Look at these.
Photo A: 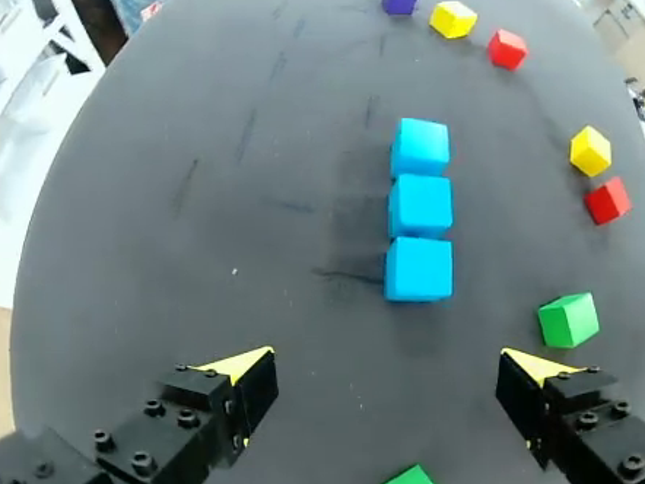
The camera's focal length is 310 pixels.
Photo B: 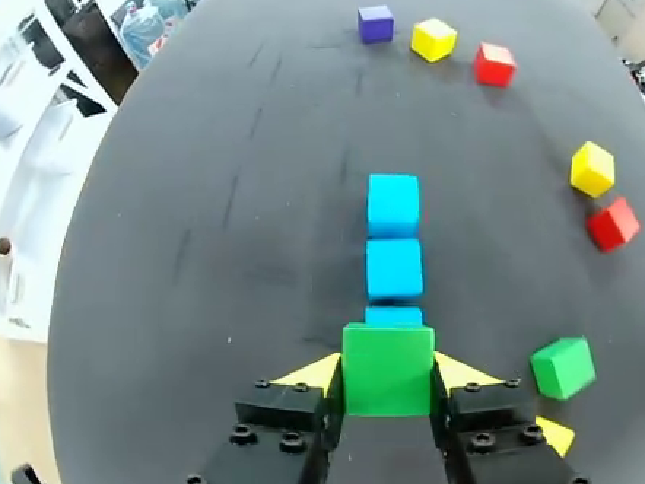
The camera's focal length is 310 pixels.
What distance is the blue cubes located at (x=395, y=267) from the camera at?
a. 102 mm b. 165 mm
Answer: b. 165 mm
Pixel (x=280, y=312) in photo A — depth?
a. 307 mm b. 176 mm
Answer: b. 176 mm
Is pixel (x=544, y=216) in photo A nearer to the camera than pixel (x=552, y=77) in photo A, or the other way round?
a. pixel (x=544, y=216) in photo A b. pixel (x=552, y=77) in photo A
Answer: a. pixel (x=544, y=216) in photo A
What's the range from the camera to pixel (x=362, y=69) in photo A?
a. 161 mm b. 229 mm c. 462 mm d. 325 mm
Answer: b. 229 mm
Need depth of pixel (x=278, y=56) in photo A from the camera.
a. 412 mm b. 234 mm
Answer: b. 234 mm
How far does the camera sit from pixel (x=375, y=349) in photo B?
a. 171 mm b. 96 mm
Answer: b. 96 mm
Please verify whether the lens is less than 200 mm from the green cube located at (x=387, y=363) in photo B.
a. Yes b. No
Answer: a. Yes
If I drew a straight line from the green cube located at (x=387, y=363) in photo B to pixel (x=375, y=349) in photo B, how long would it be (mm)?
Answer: 6 mm
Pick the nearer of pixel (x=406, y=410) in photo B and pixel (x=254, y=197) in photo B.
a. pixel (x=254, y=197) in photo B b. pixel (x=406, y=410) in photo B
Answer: b. pixel (x=406, y=410) in photo B
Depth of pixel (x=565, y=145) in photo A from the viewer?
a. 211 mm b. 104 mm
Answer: a. 211 mm
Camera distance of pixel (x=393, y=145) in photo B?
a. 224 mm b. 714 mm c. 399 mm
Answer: a. 224 mm
